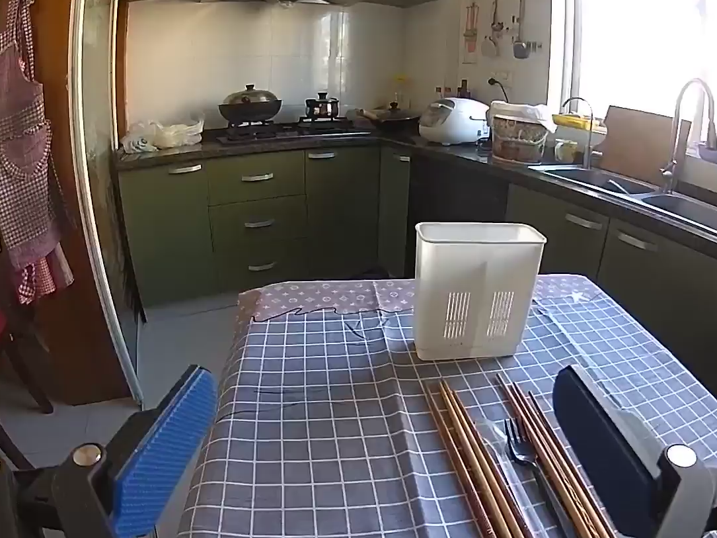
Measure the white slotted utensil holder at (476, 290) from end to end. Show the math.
True span ~ 16.7 cm
Edges: (477, 358), (481, 223)
Span in the image = sqrt((481 - 477)**2 + (358 - 223)**2) = 135 px
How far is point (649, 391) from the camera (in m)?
0.412
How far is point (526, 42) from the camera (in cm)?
172.3
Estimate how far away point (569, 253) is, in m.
1.130
